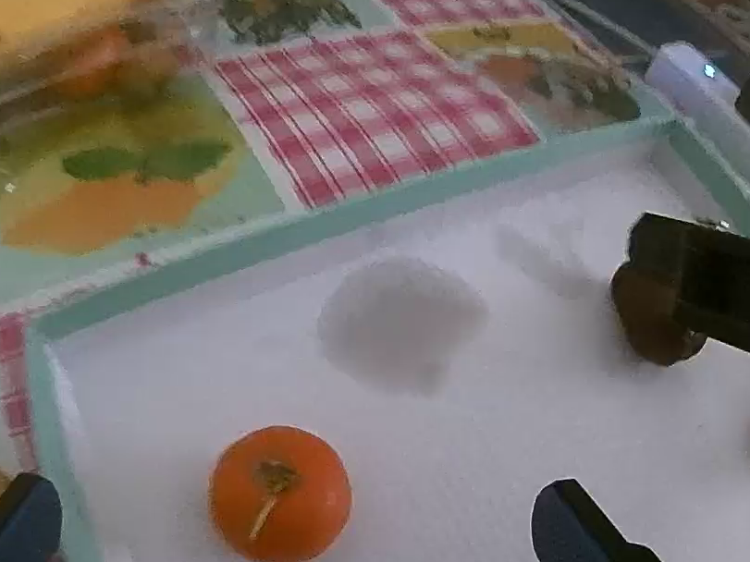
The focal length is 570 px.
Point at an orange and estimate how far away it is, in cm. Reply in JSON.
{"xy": [279, 485], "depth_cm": 12.7}
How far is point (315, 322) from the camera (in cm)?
18.5
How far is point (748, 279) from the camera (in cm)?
8.9
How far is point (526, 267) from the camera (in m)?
0.202
